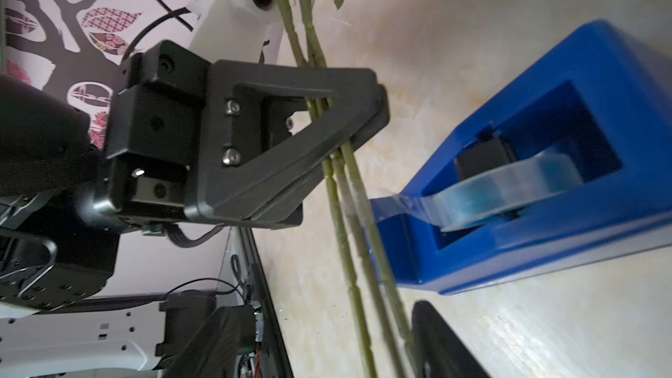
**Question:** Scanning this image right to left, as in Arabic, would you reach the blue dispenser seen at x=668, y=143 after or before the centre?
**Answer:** before

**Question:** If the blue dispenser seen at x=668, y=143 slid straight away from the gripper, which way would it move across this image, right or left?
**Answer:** right

